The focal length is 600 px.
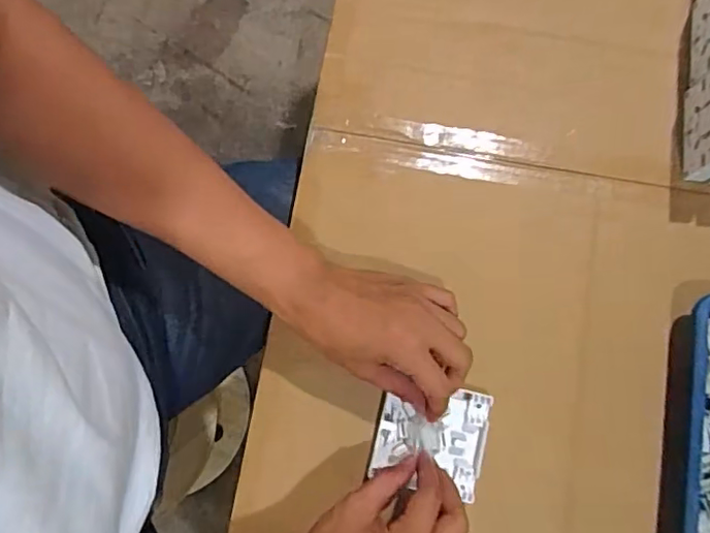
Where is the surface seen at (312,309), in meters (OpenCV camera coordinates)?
(-0.031, 0.031, 0.434)

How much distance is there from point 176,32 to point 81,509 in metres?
1.26

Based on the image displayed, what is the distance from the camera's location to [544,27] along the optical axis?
58.1 cm

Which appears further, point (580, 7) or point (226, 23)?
point (226, 23)

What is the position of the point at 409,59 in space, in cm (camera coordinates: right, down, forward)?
(5.1, -19.7, 57.0)

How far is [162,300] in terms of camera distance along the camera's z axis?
47.9 cm

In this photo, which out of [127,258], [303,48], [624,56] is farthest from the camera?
[303,48]

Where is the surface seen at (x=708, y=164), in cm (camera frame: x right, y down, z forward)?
(30.2, -8.7, 51.5)

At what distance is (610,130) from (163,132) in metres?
0.41

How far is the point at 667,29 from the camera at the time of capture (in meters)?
0.58

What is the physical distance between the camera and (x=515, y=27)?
0.58 meters

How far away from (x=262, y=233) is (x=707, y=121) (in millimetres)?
396

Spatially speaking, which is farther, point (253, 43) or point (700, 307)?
point (253, 43)

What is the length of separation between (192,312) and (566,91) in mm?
401

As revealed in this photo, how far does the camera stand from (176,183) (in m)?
0.39

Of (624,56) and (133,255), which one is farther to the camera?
(624,56)

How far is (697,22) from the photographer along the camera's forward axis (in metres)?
0.56

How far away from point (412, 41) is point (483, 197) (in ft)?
0.54

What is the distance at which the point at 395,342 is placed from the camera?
0.43 m

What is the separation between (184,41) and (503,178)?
1.04m

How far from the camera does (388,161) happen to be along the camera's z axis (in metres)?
0.55

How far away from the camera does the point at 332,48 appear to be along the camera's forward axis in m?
0.56

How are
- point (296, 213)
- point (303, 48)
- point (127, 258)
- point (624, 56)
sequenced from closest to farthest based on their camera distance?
point (127, 258) < point (296, 213) < point (624, 56) < point (303, 48)
